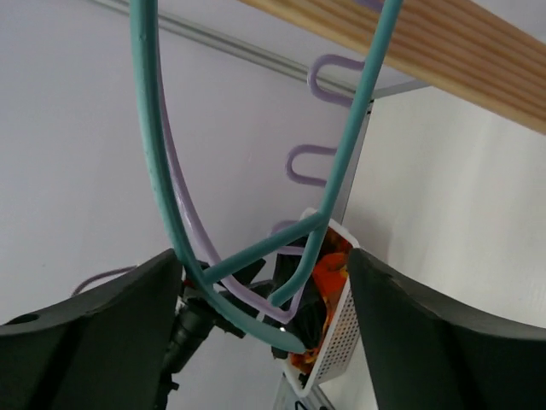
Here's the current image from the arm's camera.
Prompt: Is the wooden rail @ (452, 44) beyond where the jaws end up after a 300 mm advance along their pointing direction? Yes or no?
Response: no

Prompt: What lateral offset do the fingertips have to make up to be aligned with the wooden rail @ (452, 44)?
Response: From here, 107 mm to the right.

